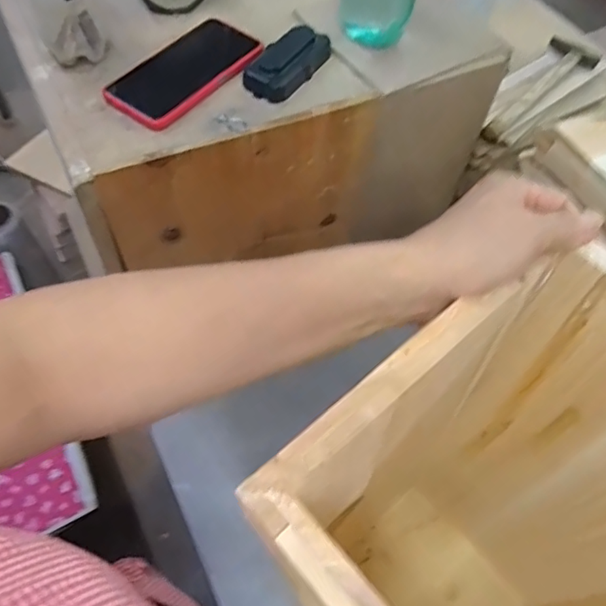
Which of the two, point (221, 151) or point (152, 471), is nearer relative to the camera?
point (221, 151)

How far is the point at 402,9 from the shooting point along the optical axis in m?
0.557

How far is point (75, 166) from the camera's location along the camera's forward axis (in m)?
0.469

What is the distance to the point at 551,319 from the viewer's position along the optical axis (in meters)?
0.368

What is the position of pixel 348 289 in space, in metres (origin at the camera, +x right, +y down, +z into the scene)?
(0.025, -0.008, 0.300)

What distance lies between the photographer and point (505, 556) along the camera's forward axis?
0.598 m

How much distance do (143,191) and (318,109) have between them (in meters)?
0.181

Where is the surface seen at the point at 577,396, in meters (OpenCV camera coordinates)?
(0.196, 0.066, 0.387)

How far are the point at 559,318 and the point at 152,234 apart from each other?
376 millimetres

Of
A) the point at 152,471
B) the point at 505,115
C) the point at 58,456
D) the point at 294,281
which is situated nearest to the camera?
the point at 294,281

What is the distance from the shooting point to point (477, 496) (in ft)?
1.888

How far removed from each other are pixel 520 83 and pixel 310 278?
61.1 cm

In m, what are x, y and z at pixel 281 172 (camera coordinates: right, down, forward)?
(-0.022, -0.133, 0.554)

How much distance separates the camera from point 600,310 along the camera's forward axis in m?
0.337

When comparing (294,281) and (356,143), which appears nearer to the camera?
(294,281)

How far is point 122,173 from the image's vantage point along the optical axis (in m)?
0.473

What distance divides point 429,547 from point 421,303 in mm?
428

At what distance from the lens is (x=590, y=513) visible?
0.440m

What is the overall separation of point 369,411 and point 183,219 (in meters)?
0.346

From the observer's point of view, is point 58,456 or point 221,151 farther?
point 58,456

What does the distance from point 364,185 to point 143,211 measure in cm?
25.8

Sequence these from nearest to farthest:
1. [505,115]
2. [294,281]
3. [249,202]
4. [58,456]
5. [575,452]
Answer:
1. [294,281]
2. [575,452]
3. [249,202]
4. [505,115]
5. [58,456]

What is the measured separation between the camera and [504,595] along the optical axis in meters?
0.587
